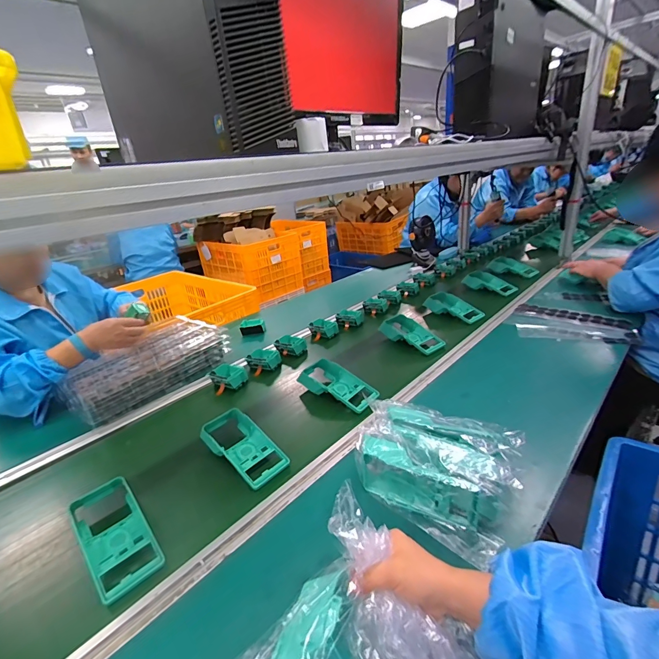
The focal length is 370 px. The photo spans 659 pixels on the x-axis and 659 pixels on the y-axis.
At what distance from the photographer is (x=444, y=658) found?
0.357m

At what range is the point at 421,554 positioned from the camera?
1.290ft

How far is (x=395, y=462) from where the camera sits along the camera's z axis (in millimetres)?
529

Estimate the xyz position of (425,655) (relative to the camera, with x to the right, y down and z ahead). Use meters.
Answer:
(0.093, 0.317, 0.355)

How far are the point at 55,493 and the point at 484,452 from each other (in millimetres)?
764

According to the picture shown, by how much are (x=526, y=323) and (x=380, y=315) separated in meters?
0.451

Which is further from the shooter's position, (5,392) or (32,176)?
(5,392)

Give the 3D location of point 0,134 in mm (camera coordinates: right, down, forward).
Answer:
(-265, -158, 295)

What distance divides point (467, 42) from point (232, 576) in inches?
50.55

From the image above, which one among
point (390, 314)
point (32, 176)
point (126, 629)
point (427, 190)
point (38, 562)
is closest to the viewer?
point (32, 176)

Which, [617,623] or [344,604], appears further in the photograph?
[344,604]

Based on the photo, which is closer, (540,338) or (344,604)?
(344,604)

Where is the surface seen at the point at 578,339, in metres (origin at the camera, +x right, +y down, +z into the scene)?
(0.681, 0.028, 0.999)

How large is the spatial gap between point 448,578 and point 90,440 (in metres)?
0.752

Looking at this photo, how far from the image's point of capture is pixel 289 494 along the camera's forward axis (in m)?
0.586

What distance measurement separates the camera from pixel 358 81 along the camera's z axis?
1.061 m

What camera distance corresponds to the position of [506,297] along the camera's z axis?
1351mm

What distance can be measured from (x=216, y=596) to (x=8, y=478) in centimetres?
51.6

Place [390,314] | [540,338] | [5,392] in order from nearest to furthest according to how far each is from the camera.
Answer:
[5,392] < [540,338] < [390,314]

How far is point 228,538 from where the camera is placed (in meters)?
0.529

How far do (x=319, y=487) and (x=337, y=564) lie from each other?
0.180m

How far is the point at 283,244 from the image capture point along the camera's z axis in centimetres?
258.3

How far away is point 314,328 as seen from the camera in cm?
113.1
